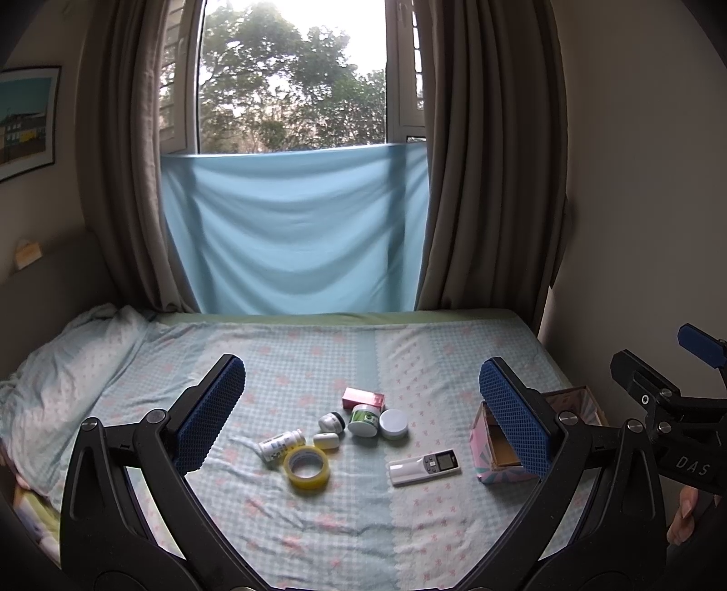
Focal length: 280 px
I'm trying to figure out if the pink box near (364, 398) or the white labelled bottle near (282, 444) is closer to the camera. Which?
the white labelled bottle
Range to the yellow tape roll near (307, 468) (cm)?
51.2 centimeters
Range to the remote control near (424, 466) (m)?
0.500 meters
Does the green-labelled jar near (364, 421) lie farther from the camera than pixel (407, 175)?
no
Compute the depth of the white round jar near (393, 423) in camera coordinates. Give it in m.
0.592 meters
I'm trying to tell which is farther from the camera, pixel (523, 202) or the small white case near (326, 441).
pixel (523, 202)
